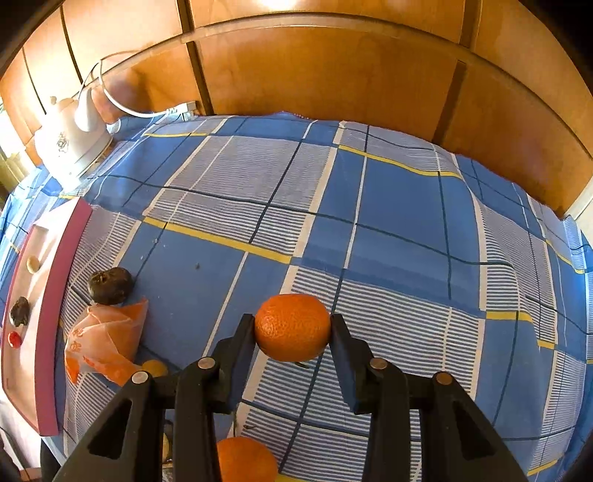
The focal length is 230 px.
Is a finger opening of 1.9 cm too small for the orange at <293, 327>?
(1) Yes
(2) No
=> 1
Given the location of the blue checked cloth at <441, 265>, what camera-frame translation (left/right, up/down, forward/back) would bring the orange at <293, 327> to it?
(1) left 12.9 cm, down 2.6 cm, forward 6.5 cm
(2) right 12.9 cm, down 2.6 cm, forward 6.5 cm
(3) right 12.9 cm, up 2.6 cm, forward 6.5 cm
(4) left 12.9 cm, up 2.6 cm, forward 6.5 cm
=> 3
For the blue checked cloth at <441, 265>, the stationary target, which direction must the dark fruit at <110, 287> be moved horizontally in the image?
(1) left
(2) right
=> 2
